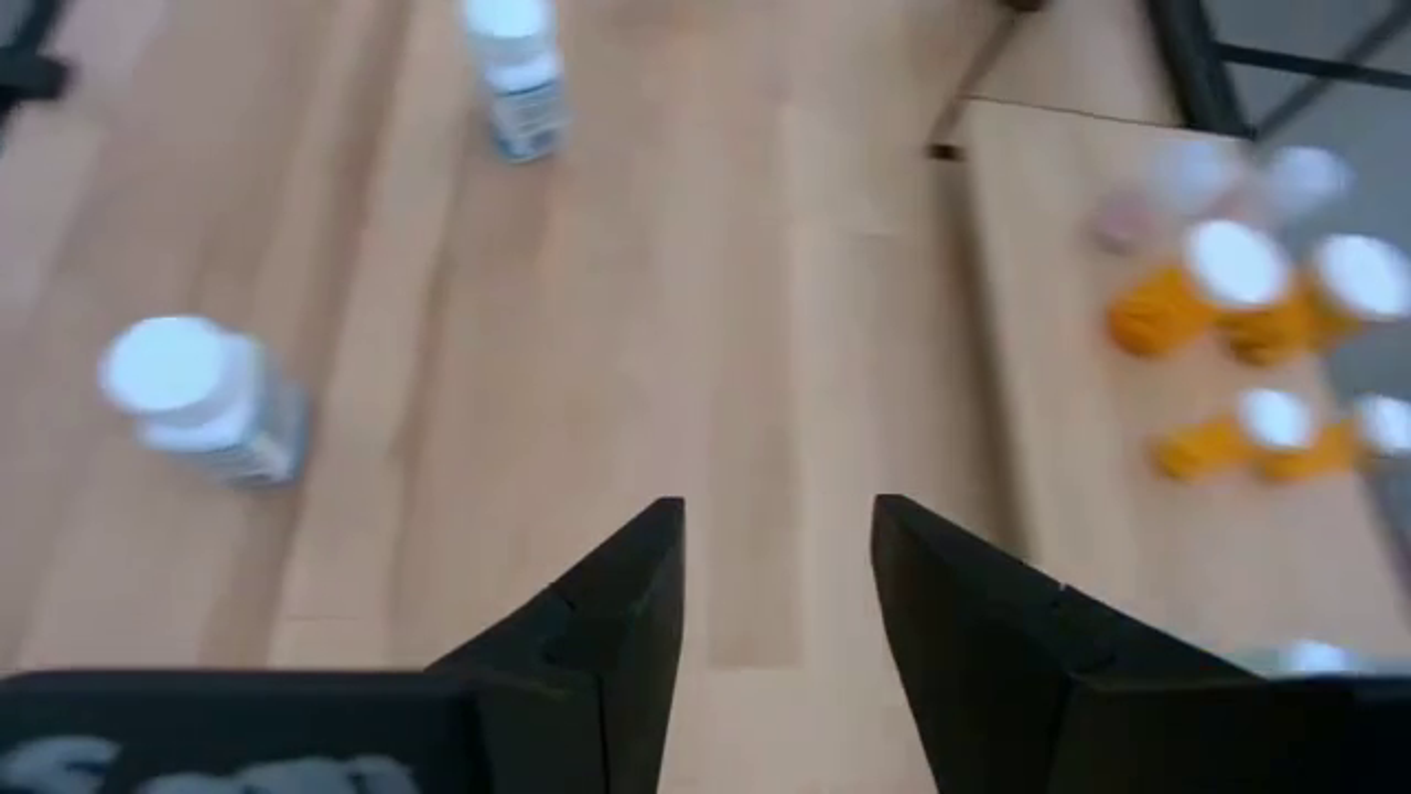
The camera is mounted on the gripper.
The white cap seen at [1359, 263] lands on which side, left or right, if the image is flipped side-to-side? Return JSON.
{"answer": "left"}
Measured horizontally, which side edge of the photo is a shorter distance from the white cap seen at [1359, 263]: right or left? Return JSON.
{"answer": "right"}
